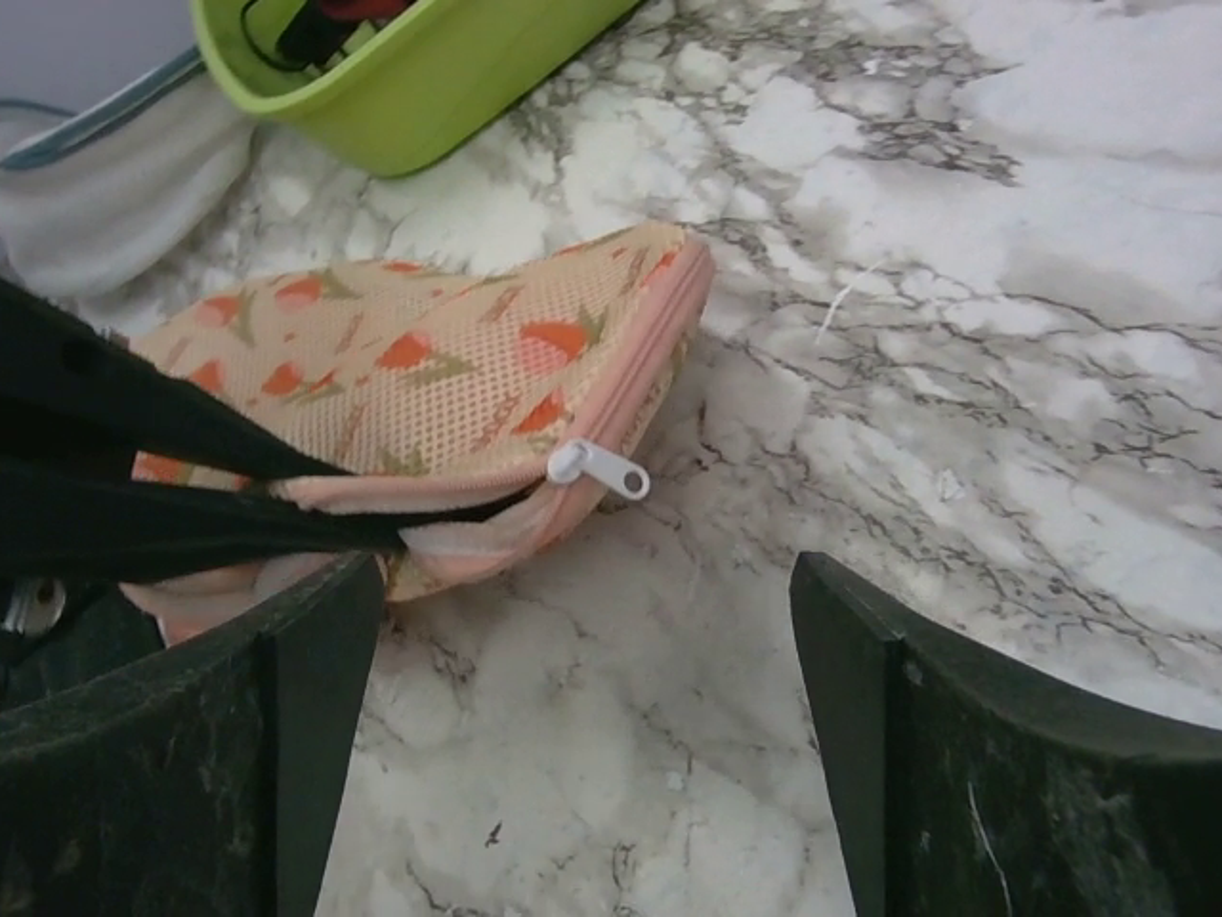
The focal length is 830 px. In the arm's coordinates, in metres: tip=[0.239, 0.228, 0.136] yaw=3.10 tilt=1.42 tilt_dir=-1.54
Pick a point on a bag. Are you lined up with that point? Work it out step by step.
Bag: at (468, 386)
Going straight down, the gripper lands at: (769, 713)
Offset right in the image ≈ -0.057 m
Offset up in the image ≈ 0.081 m
Image right, in the arm's axes = (cos(yaw), sin(yaw)) = (cos(3.10), sin(3.10)) = (-0.999, 0.042)
Image up, in the arm's axes = (-sin(yaw), cos(yaw)) = (-0.042, -0.999)
Move = offset right · image right + offset up · image up = -0.057 · (-0.999, 0.042) + 0.081 · (-0.042, -0.999) = (0.054, -0.083) m
Goal = tip + move = (0.239, 0.228) + (0.054, -0.083) = (0.293, 0.145) m
Distance to move = √(0.054² + (-0.083)²) = 0.099 m
Lined up (within 0.02 m)? 0.099 ≥ 0.02, so no
